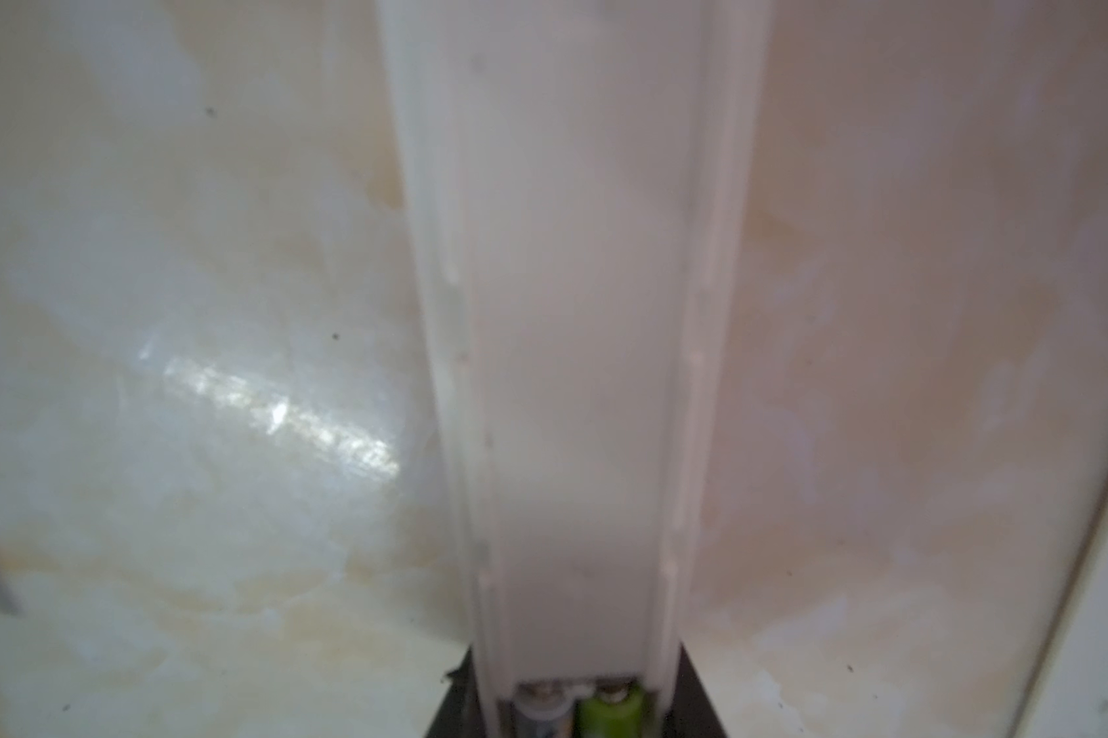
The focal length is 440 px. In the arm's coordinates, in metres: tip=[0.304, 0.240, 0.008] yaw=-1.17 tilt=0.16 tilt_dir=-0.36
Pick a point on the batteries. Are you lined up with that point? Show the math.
Batteries: at (608, 737)
Spot straight below the gripper: (564, 641)
Offset right in the image: about 0.003 m
Offset up in the image: about 0.013 m, after correcting for the viewing angle (in raw pixels, the point is below the landing spot)
Image right, in the arm's axes = (cos(yaw), sin(yaw)) = (cos(-1.17), sin(-1.17)) = (0.390, -0.921)
Image up, in the arm's axes = (-sin(yaw), cos(yaw)) = (0.921, 0.390)
Move = offset right * image right + offset up * image up = 0.003 * (0.390, -0.921) + 0.013 * (0.921, 0.390) = (0.013, 0.002) m
Target = tip + move = (0.304, 0.240) + (0.013, 0.002) = (0.317, 0.242) m
Length of the move = sqrt(0.013^2 + 0.002^2) = 0.013 m
Lined up (within 0.02 m)? 0.013 < 0.02, so yes
